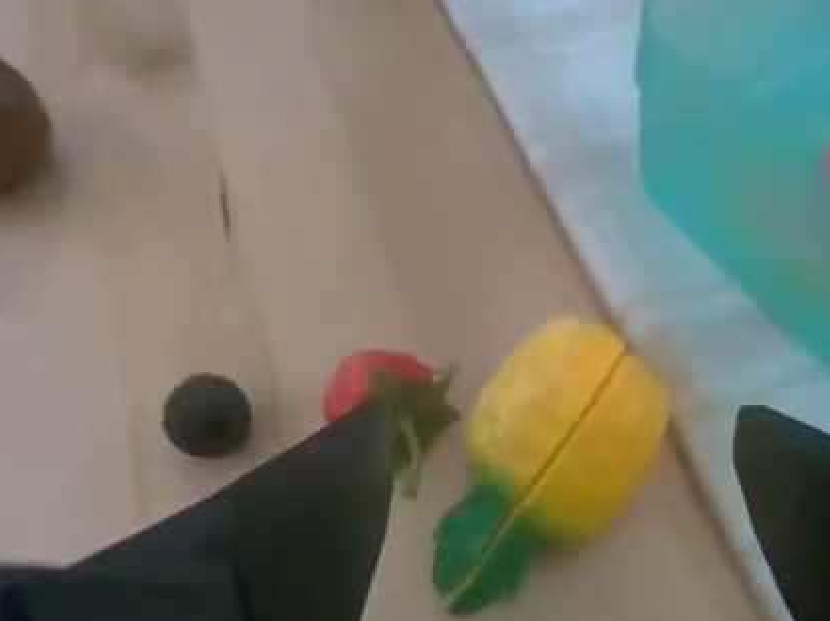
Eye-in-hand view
If I'm facing the camera, should I look to my left or right of the yellow ridged toy fruit located at (x=569, y=409) to find the red toy strawberry located at (x=385, y=375)?
1: left
2: right
2

Drawing a vertical line through the red toy strawberry located at (x=385, y=375), how many of the yellow ridged toy fruit located at (x=569, y=409) and the red toy strawberry located at (x=385, y=375) lie strictly to its left in the picture: none or one?
1: none
2: one
1

